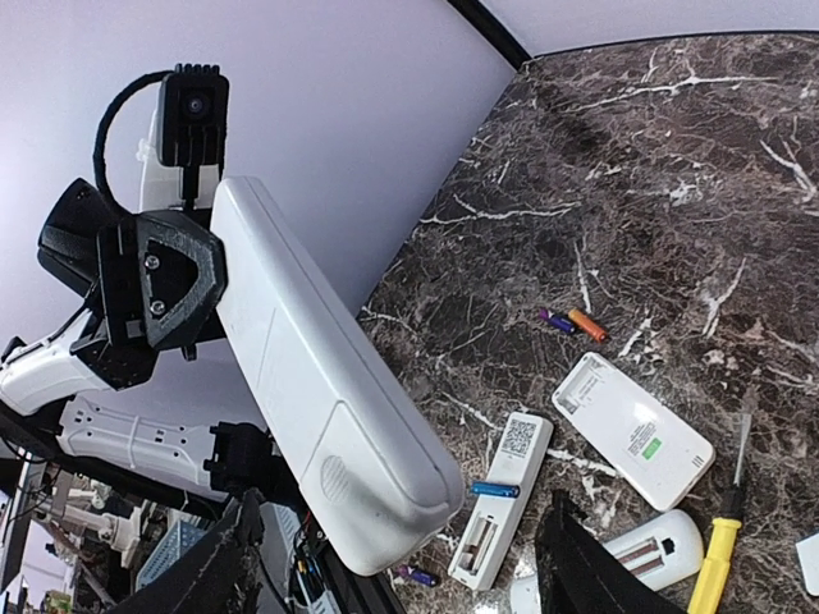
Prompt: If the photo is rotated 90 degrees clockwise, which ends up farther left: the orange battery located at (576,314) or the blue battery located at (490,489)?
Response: the blue battery

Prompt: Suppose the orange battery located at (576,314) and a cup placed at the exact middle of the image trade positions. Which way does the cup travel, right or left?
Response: right

